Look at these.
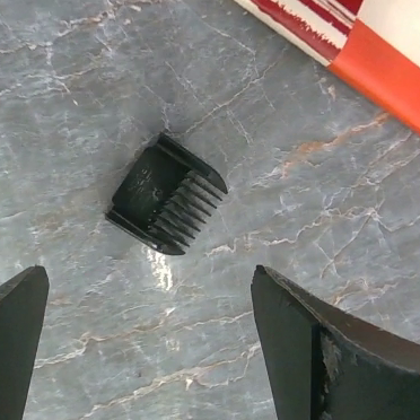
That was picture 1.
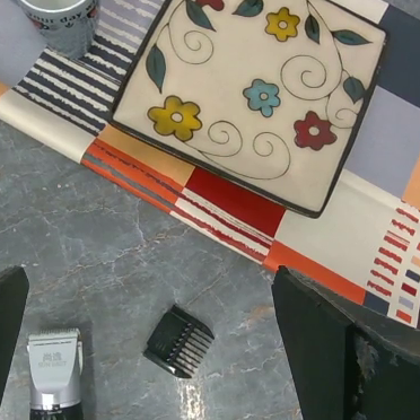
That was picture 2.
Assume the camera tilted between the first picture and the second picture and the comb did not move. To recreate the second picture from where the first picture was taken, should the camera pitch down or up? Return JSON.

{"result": "up"}

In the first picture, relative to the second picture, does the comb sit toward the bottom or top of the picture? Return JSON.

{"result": "top"}

